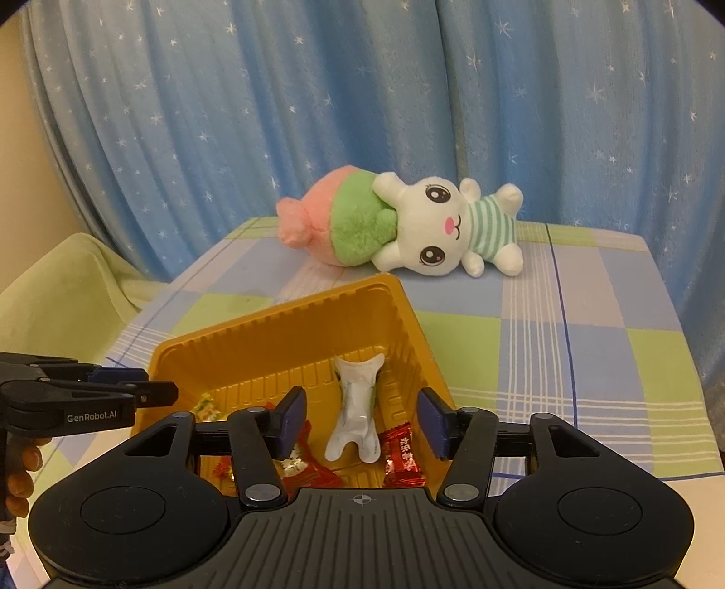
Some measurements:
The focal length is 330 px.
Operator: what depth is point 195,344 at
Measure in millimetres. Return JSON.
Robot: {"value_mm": 323}
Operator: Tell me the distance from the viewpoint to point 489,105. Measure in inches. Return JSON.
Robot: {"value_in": 17.4}
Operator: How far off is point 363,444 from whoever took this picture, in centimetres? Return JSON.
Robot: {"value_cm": 24.4}
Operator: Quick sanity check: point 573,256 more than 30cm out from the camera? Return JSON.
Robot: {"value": true}
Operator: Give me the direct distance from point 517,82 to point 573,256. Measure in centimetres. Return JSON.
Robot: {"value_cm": 31.7}
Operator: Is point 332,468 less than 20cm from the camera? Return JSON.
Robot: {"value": false}
